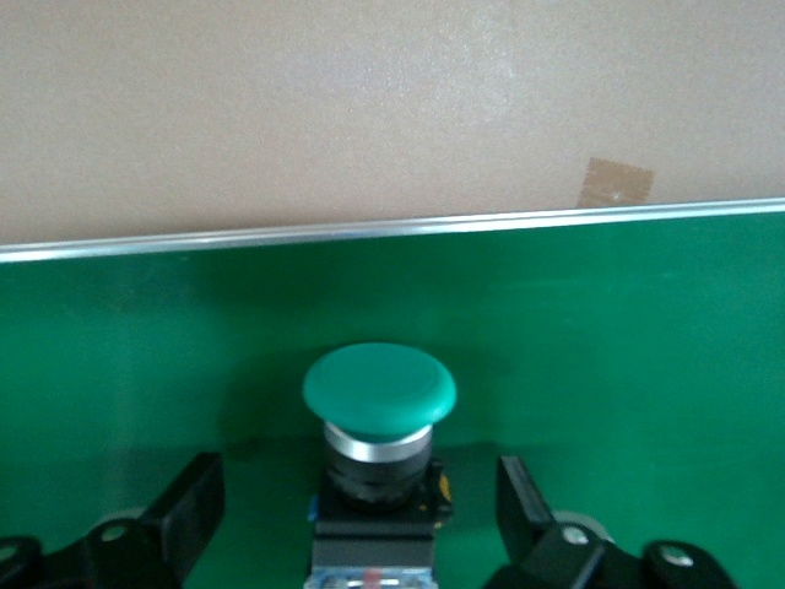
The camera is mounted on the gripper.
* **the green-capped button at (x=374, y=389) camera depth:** 13 cm
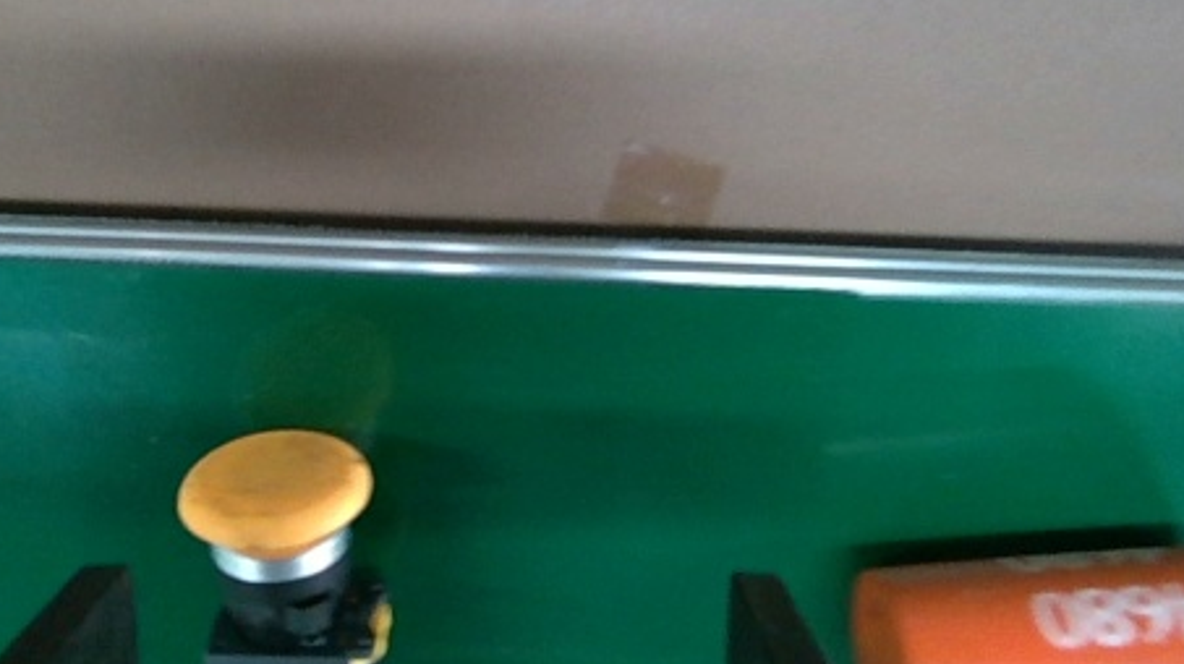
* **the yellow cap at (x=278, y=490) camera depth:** 21 cm
